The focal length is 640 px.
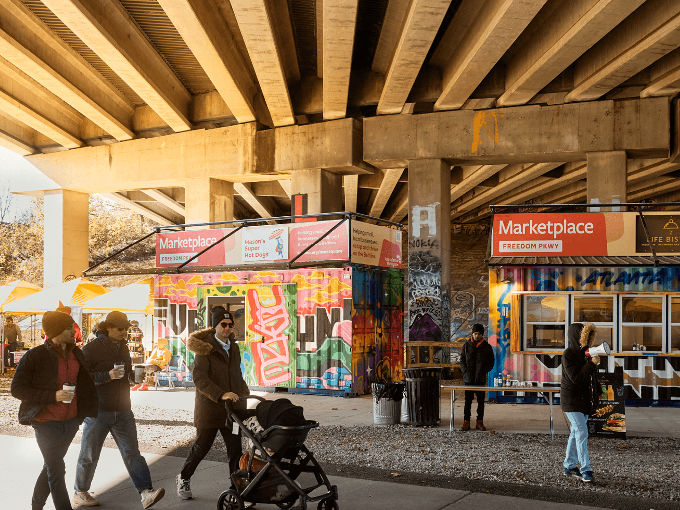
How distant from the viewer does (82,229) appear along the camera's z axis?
26149 millimetres

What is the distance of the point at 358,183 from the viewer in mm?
28928

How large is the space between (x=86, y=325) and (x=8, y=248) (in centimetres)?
2204

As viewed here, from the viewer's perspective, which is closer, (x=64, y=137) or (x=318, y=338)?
(x=318, y=338)

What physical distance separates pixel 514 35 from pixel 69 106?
16.4 meters

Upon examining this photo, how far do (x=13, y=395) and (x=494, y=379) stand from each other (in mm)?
10444

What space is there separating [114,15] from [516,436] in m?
12.4

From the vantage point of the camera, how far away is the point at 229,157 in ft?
69.6

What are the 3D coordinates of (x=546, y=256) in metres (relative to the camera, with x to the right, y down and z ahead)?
(4.46, 0.03, 13.81)

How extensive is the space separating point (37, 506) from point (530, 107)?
52.7ft

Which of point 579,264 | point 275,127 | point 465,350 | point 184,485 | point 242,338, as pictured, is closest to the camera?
point 184,485

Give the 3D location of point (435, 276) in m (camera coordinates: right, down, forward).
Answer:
(2.74, 0.62, 18.37)

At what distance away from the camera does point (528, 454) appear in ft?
27.0

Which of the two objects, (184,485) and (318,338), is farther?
(318,338)

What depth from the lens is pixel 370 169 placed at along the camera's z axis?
67.2ft

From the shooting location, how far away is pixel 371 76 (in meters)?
18.9

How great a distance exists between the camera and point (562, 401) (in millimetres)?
6979

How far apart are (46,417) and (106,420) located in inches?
30.8

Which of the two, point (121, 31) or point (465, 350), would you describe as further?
point (121, 31)

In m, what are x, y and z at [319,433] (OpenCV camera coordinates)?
(-0.32, 2.76, 9.92)

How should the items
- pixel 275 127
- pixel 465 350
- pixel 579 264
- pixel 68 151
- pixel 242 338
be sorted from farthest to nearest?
pixel 68 151, pixel 275 127, pixel 242 338, pixel 579 264, pixel 465 350

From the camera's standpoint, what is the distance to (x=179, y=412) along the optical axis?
1255 centimetres

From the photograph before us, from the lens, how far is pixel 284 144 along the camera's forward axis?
2067cm
